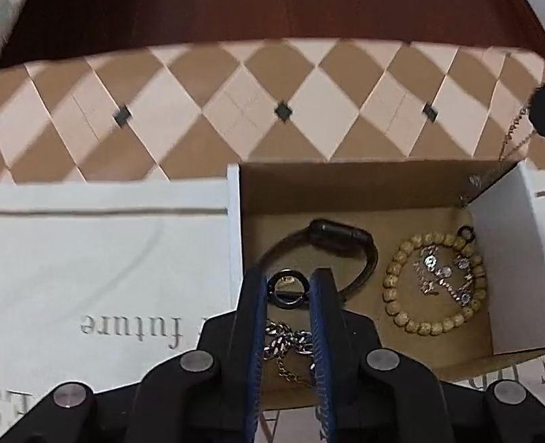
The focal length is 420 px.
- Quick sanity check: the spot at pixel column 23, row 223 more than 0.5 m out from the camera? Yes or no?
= no
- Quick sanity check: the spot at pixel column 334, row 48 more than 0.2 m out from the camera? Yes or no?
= yes
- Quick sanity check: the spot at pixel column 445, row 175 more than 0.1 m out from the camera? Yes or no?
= yes
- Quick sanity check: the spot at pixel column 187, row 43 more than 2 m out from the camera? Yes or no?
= no
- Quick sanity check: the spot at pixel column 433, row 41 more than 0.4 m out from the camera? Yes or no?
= yes
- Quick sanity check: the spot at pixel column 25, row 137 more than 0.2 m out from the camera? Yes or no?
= yes
